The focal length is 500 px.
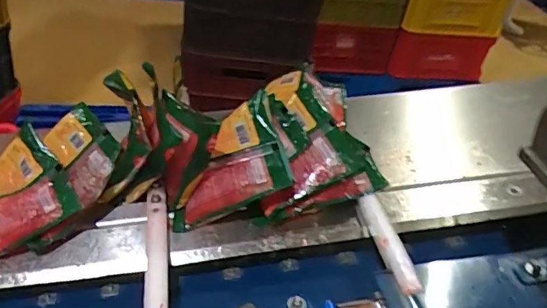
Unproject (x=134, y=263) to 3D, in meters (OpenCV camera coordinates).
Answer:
(-0.144, 0.113, 0.517)

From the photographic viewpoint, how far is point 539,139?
449 mm

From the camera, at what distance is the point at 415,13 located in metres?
2.234

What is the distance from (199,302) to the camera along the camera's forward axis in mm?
501

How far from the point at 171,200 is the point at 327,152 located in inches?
7.33

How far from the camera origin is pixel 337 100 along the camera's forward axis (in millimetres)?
709

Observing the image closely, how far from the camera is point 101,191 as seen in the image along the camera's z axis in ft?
1.785

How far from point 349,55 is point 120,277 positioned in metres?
2.039

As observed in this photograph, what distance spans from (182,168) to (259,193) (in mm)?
87

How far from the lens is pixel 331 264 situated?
0.541 m

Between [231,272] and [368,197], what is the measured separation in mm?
171

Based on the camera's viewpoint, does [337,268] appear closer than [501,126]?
Yes

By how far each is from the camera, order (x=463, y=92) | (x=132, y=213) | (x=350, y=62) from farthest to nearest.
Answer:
(x=350, y=62) > (x=463, y=92) > (x=132, y=213)

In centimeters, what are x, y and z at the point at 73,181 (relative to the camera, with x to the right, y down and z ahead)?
(-21.7, 3.0, 54.1)

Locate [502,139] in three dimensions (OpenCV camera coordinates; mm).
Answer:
(301, -19, 671)

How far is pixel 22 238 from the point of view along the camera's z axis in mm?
508

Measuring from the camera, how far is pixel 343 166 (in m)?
0.550

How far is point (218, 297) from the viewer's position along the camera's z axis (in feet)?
1.662

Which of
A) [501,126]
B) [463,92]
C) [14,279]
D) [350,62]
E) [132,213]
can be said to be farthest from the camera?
[350,62]

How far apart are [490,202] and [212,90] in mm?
922

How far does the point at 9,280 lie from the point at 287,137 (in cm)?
32.3

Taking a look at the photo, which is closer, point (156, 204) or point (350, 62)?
point (156, 204)

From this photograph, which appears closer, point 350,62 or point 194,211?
point 194,211
